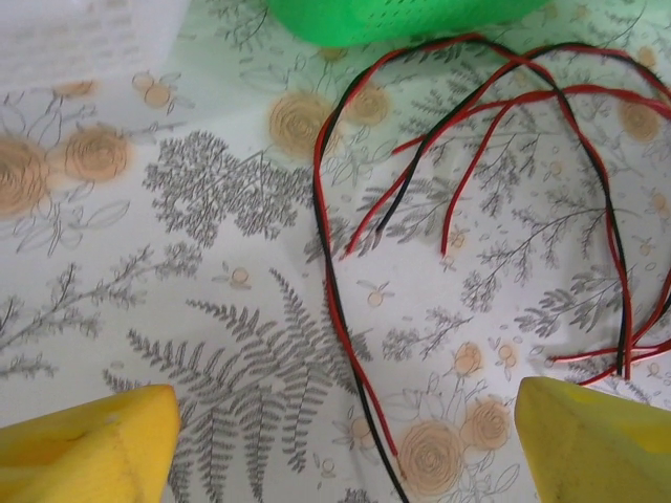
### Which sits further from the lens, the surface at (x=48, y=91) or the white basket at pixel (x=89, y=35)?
surface at (x=48, y=91)

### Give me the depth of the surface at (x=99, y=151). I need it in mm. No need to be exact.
197

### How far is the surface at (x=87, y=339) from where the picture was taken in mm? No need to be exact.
183

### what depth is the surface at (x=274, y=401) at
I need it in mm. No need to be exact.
201

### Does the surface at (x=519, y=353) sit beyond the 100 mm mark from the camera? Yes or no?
yes

